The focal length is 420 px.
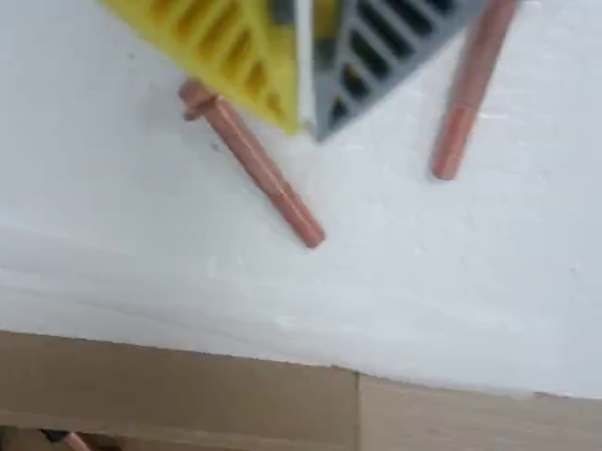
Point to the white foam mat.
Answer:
[141,254]

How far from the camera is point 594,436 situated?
8.68 inches
